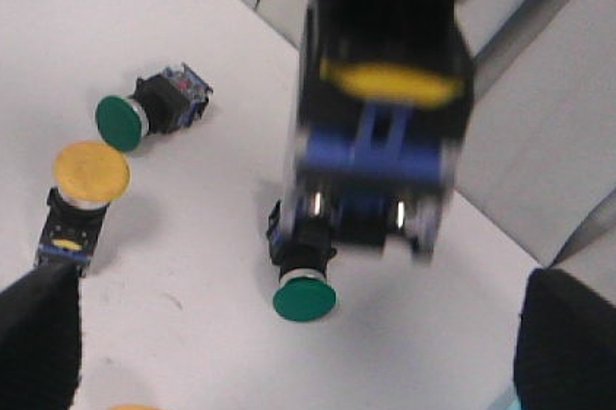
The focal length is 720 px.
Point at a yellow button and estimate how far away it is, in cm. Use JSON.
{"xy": [92, 171], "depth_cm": 36.4}
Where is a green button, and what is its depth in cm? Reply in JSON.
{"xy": [305, 298], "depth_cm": 43.3}
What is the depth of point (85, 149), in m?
0.370
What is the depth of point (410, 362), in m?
0.464
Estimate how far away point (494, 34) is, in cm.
48.9
